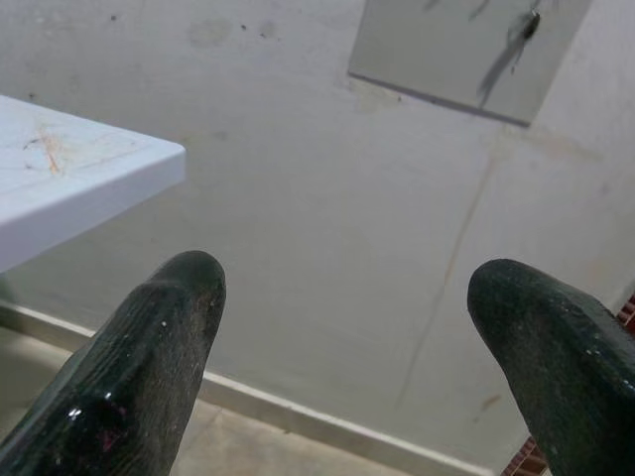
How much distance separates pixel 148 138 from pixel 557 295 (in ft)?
1.729

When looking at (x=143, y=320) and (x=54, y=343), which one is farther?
(x=54, y=343)

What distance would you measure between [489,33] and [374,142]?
0.732 ft

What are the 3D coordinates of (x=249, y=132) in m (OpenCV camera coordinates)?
(-0.133, -0.184, 0.722)

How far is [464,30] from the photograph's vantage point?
1.888ft

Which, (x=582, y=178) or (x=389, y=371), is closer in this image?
(x=582, y=178)

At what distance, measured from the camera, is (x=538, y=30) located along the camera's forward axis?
0.558 meters

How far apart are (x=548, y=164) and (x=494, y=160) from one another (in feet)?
0.259

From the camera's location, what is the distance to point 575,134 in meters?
0.605

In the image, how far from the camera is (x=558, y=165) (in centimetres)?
62.8

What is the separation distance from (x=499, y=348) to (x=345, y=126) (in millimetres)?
620

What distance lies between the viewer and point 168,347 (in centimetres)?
6.7

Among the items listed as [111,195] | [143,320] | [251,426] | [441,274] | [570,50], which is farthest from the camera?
[251,426]

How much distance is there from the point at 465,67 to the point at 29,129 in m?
0.573

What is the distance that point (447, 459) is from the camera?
0.927 meters

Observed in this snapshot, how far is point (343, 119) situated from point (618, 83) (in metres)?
0.392

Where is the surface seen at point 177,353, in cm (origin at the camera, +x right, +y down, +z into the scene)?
(-2.6, 2.1, 7.1)

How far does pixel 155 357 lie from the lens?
0.063 m

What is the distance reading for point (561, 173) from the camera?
2.072ft

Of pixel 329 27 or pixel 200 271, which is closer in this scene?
pixel 200 271

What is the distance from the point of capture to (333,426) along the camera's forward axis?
0.952 meters

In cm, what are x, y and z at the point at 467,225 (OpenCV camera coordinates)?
(24.7, -1.8, 70.1)

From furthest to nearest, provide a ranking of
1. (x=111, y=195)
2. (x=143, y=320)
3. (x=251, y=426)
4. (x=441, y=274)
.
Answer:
(x=251, y=426)
(x=441, y=274)
(x=111, y=195)
(x=143, y=320)
